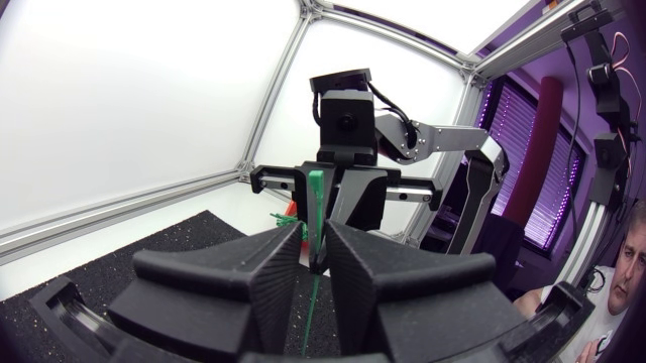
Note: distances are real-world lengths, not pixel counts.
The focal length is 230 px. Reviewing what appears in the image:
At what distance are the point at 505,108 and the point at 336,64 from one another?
263.2 centimetres

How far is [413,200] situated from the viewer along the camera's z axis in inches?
6.73

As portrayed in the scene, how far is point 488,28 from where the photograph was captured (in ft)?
1.415

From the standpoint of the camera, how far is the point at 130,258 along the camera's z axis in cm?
27.8

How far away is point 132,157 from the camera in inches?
15.52

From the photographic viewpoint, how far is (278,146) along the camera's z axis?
0.907m

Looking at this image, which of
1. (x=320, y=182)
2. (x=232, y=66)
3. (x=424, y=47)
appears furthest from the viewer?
(x=424, y=47)

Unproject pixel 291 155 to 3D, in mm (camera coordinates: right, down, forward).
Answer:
(-88, -34, 900)

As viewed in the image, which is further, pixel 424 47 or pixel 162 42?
pixel 424 47

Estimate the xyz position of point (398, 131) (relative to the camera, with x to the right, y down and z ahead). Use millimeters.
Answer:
(113, -44, 289)

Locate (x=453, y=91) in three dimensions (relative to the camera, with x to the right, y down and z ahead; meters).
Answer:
(0.542, -0.283, 0.735)

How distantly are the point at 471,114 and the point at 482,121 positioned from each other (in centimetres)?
203.5

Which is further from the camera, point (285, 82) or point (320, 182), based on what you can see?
point (285, 82)

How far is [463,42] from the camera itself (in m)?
0.578

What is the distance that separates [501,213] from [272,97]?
2.949 metres

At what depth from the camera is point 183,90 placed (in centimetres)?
47.4

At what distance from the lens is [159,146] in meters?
0.471

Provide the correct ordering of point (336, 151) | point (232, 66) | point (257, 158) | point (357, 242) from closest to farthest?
point (357, 242), point (336, 151), point (232, 66), point (257, 158)

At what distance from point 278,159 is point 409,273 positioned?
89.0 cm

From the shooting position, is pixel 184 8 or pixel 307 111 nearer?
pixel 184 8

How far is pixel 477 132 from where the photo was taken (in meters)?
0.335

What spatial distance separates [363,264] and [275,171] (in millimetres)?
165

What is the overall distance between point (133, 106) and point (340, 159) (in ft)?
1.437
